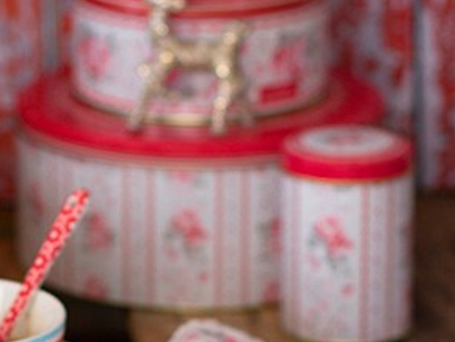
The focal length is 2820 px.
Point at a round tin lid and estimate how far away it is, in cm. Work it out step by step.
Pixel: (192, 141)
Edges: (22, 126), (380, 116)
Span in pixels = √((380 − 22)² + (126 − 116)²) = 358 px
True span ≈ 20.4 cm
Distance from the camera = focal length × true span / span in pixels = 2820 × 20.4 / 358 = 160.7 cm
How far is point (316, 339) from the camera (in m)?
1.563
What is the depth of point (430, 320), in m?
1.615
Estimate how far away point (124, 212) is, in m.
1.598
